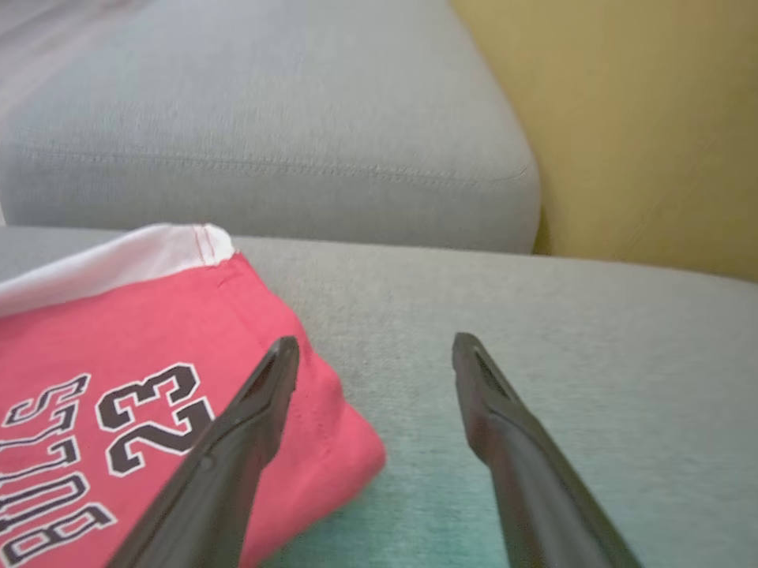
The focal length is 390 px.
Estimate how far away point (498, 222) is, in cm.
38.3
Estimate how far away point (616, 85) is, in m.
0.356
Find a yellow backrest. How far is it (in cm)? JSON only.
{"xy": [693, 101], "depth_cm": 28.8}
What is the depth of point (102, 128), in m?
0.330
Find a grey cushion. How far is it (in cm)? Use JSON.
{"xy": [303, 119], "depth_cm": 33.9}
